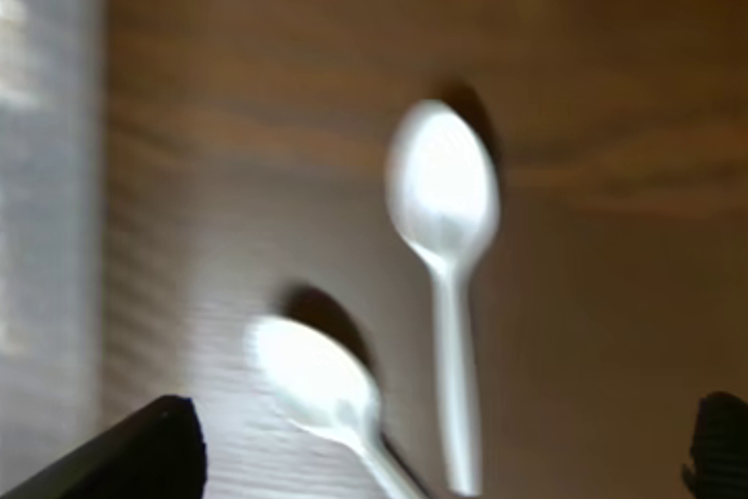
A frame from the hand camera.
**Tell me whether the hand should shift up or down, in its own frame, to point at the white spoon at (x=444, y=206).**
down

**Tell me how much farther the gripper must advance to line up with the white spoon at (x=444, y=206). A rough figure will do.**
0.17 metres

